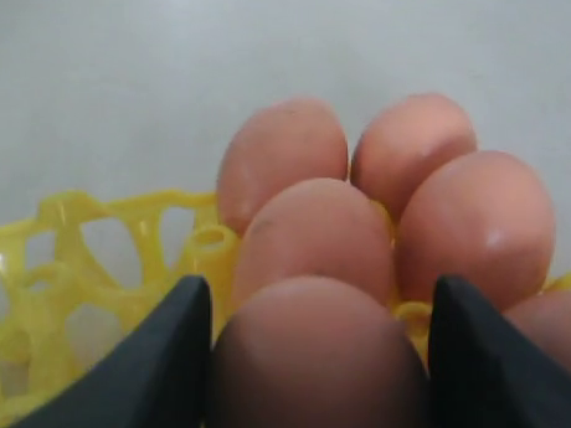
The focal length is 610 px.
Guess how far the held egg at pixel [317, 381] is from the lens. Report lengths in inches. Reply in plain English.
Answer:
Roughly 3.7 inches from the viewpoint.
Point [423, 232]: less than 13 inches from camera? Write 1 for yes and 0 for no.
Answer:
1
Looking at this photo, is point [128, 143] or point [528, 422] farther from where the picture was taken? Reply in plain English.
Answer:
Farther: point [128, 143]
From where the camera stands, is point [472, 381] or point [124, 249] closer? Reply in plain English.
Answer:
Closer: point [472, 381]
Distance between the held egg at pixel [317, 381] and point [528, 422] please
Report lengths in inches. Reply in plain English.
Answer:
I'd say 1.3 inches.
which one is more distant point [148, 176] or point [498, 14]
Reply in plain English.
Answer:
I'd go with point [498, 14].
